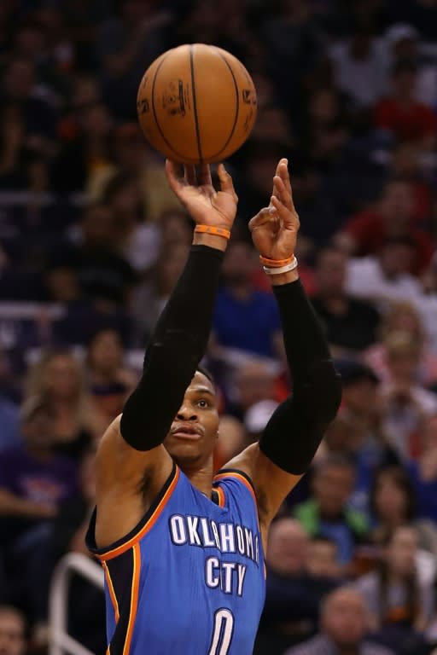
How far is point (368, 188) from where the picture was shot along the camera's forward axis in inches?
961

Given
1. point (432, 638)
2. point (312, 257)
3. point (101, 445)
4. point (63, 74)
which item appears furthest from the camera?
point (63, 74)

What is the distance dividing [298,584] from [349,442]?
2.68m

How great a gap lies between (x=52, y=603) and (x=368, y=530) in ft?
10.1

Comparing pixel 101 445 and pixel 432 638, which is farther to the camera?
pixel 432 638

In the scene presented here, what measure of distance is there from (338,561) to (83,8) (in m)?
12.3

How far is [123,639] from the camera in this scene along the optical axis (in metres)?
7.19

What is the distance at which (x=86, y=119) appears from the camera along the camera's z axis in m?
23.0

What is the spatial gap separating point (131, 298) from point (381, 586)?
5.19 meters

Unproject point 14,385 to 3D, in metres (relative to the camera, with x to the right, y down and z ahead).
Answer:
(-1.31, 0.37, 17.70)

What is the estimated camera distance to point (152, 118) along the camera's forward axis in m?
7.69

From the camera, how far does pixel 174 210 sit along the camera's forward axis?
20.9 m

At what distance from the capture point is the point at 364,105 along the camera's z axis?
2739 centimetres

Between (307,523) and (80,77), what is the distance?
10195 mm

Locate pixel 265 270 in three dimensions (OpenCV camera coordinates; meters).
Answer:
(0.14, -0.16, 7.87)

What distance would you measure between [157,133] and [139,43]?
17712 mm

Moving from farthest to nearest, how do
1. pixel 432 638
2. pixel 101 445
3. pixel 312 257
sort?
pixel 312 257 → pixel 432 638 → pixel 101 445

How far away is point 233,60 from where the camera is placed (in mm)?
7875

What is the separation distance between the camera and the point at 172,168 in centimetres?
759

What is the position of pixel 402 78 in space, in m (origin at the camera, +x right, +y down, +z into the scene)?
(1.75, -2.36, 26.20)

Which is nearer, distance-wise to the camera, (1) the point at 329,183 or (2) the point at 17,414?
(2) the point at 17,414

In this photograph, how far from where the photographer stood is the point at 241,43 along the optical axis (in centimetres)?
2577

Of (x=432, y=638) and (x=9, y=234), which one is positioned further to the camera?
(x=9, y=234)
